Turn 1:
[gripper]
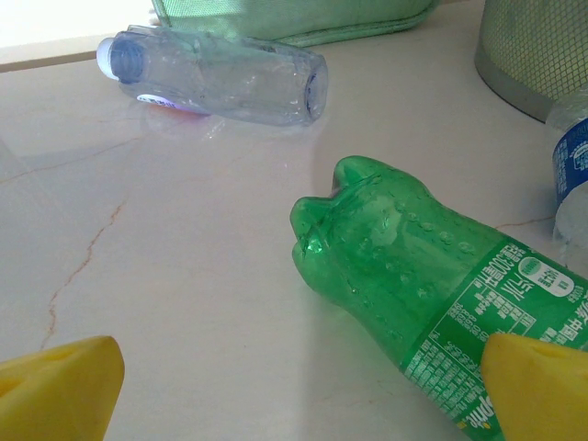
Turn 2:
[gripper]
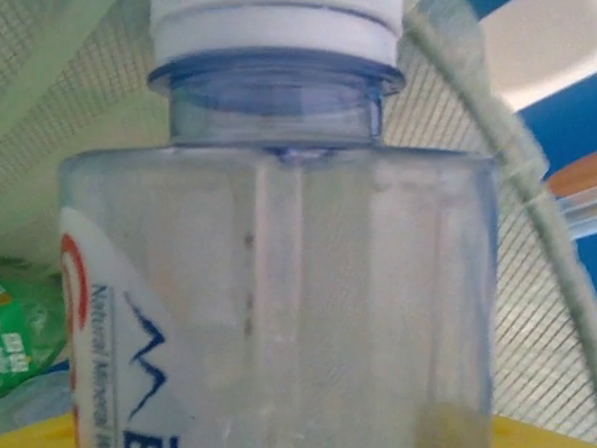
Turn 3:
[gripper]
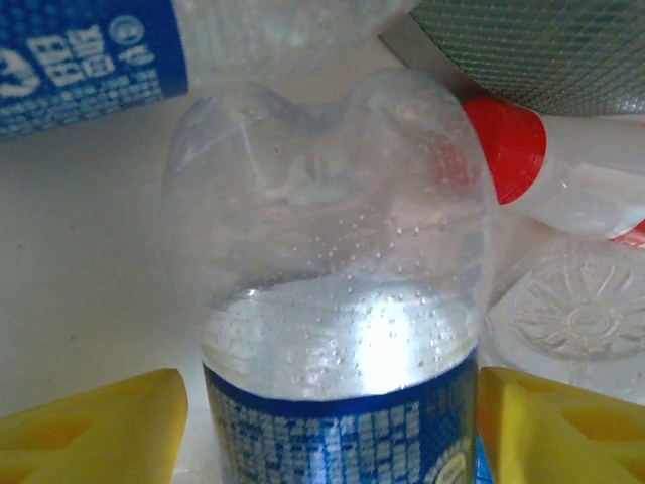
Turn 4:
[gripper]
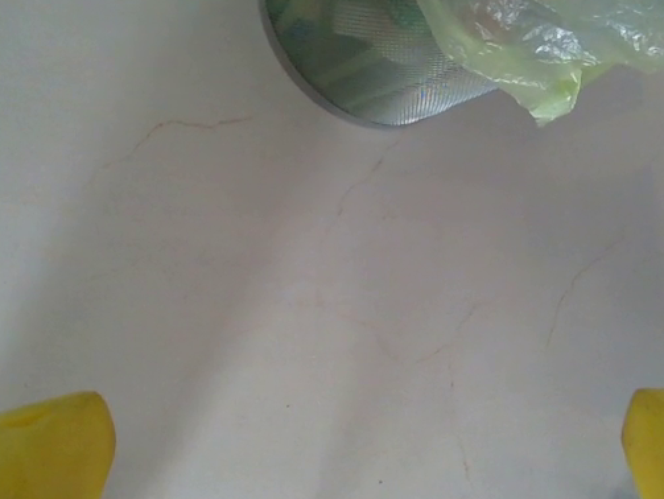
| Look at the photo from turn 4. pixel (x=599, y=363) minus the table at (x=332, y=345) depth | 13.2cm |
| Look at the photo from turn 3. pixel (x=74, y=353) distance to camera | 8.9cm |
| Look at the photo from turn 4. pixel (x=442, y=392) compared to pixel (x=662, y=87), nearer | Pixel (x=442, y=392) |
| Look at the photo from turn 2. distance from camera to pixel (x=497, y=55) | 34.7cm |
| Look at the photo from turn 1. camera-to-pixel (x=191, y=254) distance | 19.2cm |
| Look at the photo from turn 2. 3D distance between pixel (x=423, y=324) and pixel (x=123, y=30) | 12.2cm |
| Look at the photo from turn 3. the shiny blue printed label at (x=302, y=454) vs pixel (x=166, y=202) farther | Pixel (x=166, y=202) |
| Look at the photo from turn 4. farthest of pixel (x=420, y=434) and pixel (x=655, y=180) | Pixel (x=655, y=180) |
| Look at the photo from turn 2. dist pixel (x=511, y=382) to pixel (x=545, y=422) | 1.6cm |
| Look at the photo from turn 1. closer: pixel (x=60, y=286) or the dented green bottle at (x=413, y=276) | The dented green bottle at (x=413, y=276) |
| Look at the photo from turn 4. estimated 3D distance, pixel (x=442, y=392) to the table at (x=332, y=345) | 12.0cm |
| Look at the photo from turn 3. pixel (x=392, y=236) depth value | 7.5cm |
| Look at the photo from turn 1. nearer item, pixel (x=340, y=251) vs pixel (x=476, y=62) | Pixel (x=340, y=251) |
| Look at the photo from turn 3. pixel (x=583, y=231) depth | 13.1cm |
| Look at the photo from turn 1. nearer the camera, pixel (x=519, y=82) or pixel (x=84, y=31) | Pixel (x=519, y=82) |
